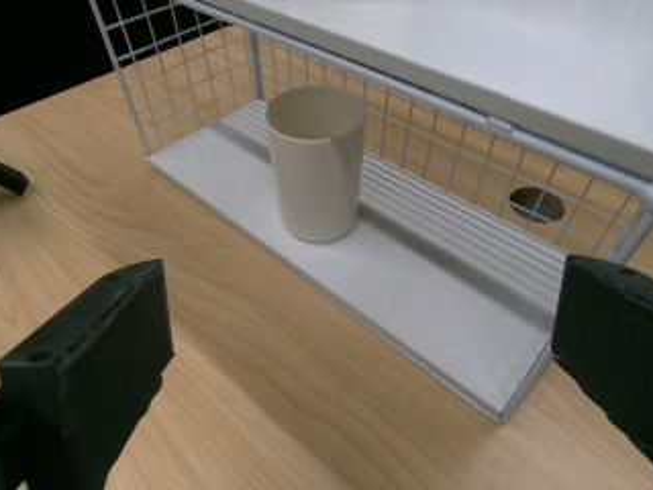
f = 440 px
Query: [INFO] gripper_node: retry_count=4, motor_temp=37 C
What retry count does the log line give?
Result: 4
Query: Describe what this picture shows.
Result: A plain off-white cup stands on the lower level of a white wire-mesh shelf on a light wood surface, with two dark gripper fingers in the foreground.
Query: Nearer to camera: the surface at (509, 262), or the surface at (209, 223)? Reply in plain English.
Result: Going with the surface at (509, 262).
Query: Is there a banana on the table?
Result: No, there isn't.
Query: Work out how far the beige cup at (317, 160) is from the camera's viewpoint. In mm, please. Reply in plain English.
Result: Depth: 289 mm.
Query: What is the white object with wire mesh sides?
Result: A shelf rack
